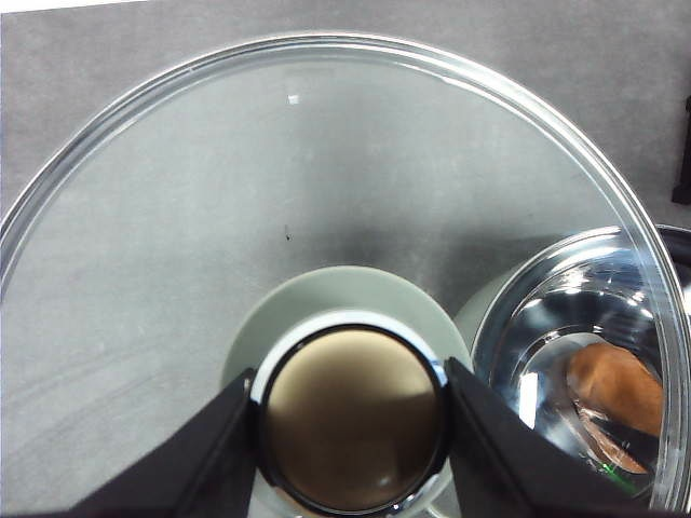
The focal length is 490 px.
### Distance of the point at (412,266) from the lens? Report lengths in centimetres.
around 46.1cm

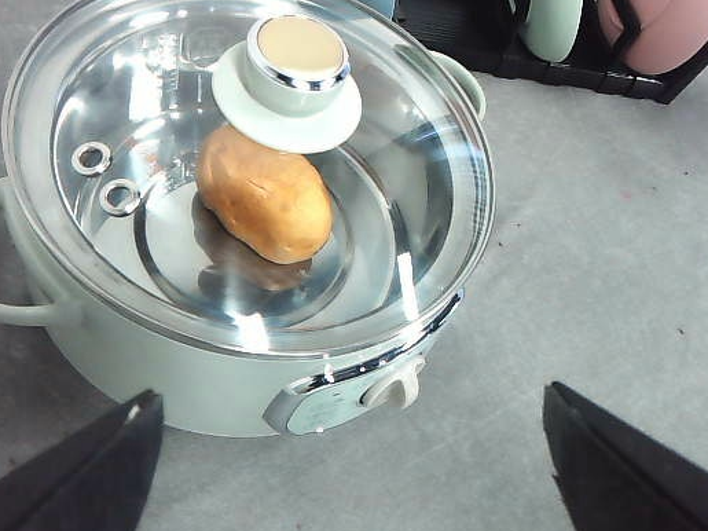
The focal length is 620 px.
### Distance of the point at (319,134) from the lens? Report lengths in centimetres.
around 28.4cm

